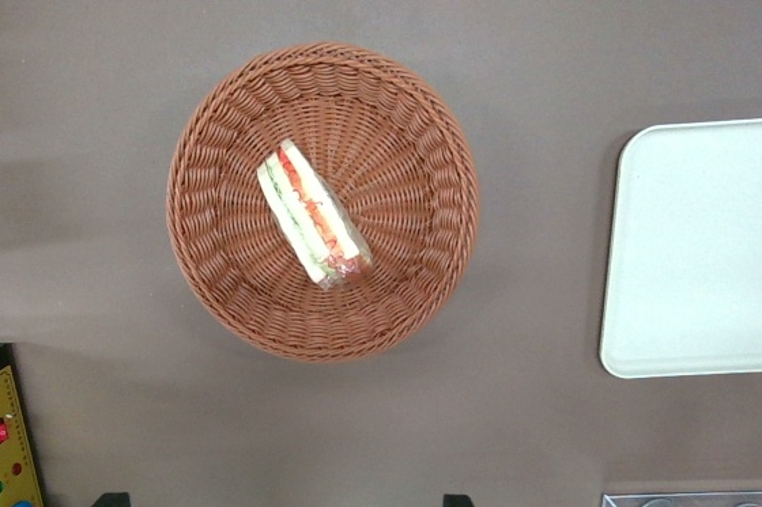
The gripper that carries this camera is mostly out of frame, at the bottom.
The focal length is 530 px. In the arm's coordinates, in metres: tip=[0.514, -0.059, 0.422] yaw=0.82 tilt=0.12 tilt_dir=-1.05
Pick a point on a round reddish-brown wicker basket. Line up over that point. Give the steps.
Round reddish-brown wicker basket: at (376, 132)
Where the gripper would land: (330, 272)
Offset right in the image ≈ 0.047 m
Offset up in the image ≈ 0.140 m
Image right, in the arm's axes = (cos(yaw), sin(yaw)) = (cos(0.82), sin(0.82)) = (0.682, 0.731)
Image up, in the arm's axes = (-sin(yaw), cos(yaw)) = (-0.731, 0.682)
Move = offset right · image right + offset up · image up = 0.047 · (0.682, 0.731) + 0.140 · (-0.731, 0.682) = (-0.070, 0.130) m
Goal = tip + move = (0.514, -0.059) + (-0.070, 0.130) = (0.444, 0.071) m
Length of the move = √((-0.070)² + 0.130²) = 0.148 m
Already lined up (within 0.02 m)? 0.148 ≥ 0.02, so no
